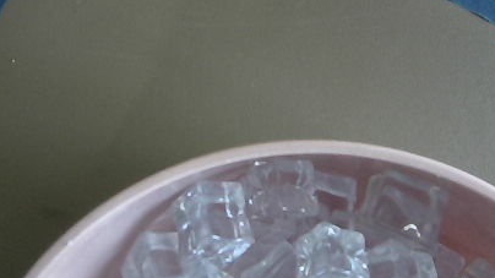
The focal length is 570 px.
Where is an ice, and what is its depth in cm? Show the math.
Pixel: (331, 252)
Edge pixels: (296, 261), (365, 256)
Span in pixels = √((365 - 296)² + (261 - 256)²) = 69 px
Actual span ≈ 2.3 cm
Distance = focal length × actual span / span in pixels = 570 × 2.3 / 69 = 19.0 cm
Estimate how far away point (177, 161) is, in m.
0.255
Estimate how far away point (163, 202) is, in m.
0.199
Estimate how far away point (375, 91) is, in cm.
24.9
